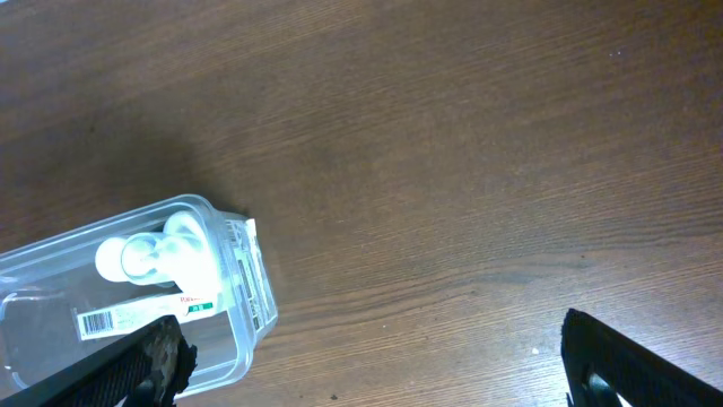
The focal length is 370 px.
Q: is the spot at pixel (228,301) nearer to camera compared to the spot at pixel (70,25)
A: yes
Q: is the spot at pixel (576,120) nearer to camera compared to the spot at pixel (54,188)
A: yes
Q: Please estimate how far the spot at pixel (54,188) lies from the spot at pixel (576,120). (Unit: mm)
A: They're about 516 mm apart.
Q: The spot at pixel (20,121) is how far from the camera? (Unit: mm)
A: Depth: 387 mm.
